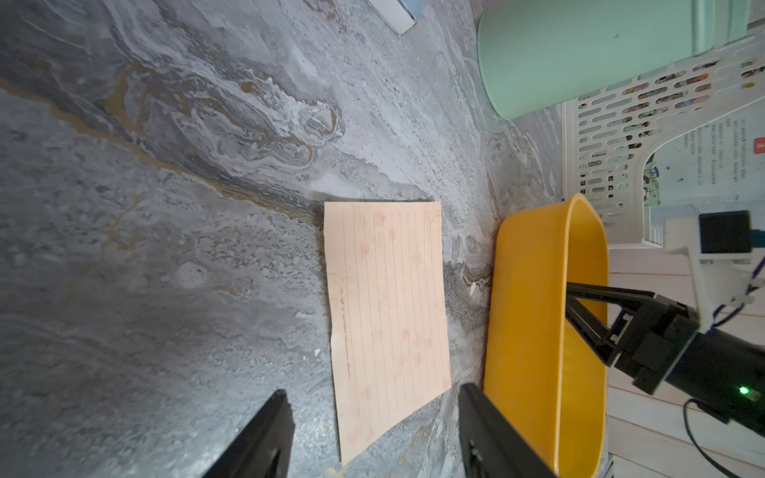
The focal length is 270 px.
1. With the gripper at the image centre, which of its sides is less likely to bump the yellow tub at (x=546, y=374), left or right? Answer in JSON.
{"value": "left"}
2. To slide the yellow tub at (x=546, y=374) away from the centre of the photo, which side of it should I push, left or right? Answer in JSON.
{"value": "left"}
